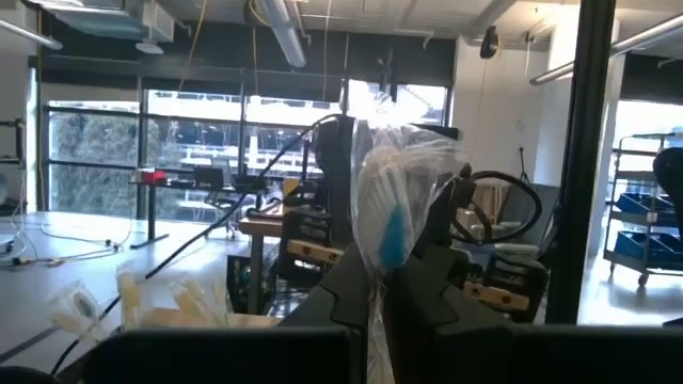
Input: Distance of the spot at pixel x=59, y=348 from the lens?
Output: 197.0 cm
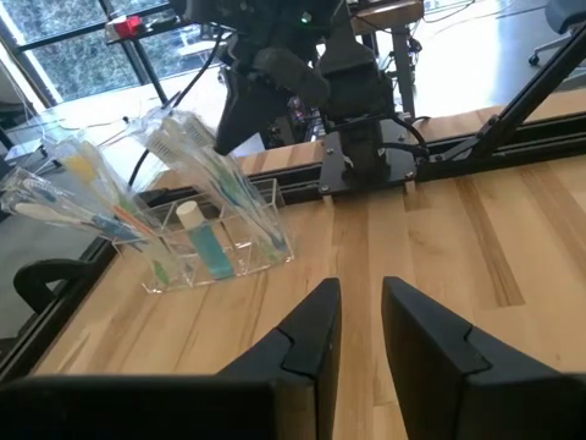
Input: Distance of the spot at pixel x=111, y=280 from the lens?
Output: 52.6 cm
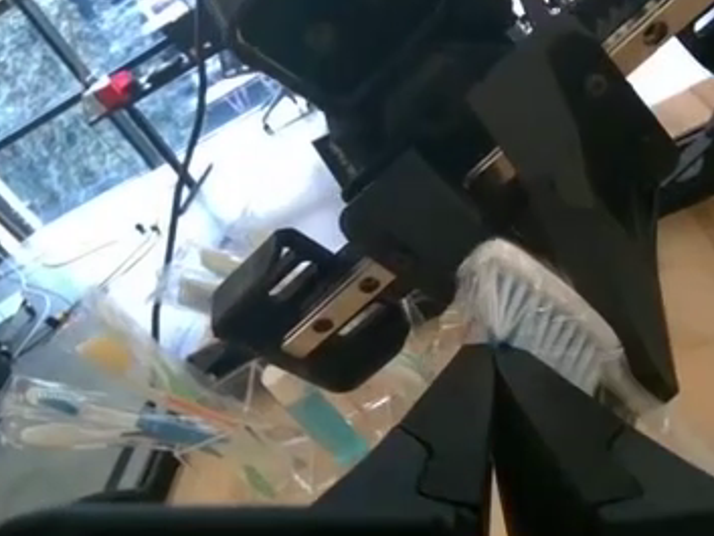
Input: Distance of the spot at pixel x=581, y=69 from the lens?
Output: 14.4 cm
